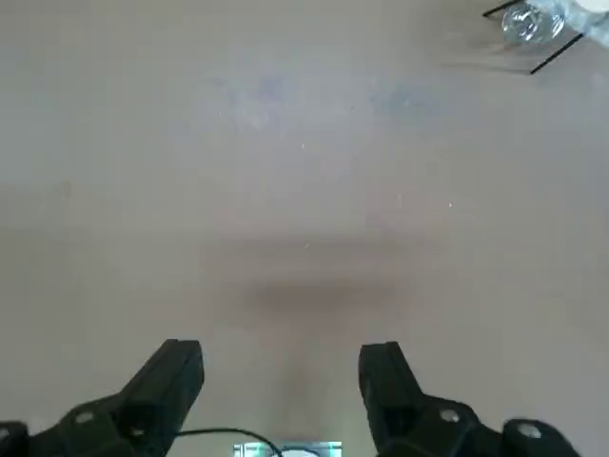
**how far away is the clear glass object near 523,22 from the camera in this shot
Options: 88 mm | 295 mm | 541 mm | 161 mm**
541 mm

